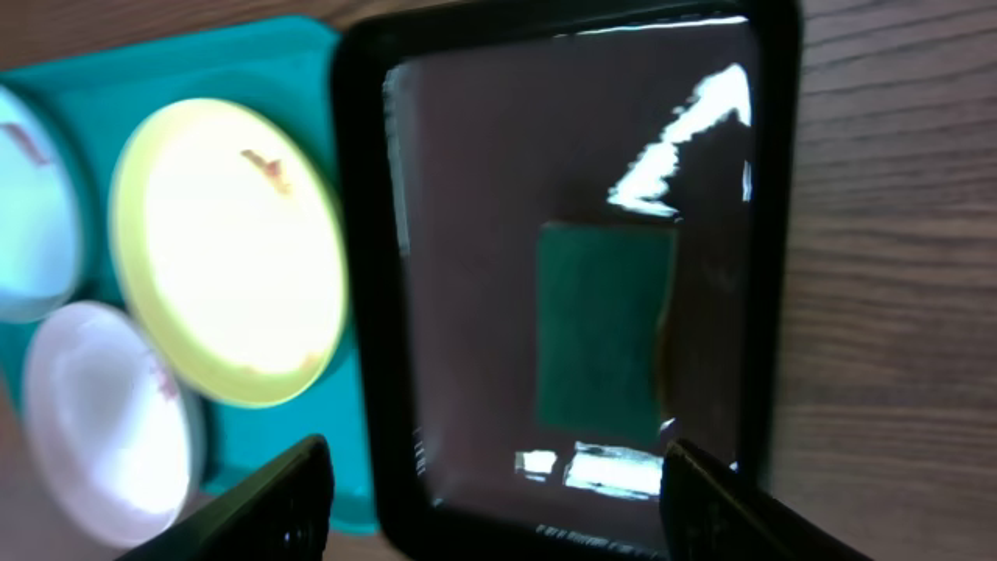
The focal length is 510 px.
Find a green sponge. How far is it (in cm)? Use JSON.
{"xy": [603, 264], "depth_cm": 20.7}
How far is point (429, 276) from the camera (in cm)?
27.2
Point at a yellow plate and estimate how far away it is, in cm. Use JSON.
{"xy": [226, 239], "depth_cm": 32.0}
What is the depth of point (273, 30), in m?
0.262
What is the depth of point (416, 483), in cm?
30.0
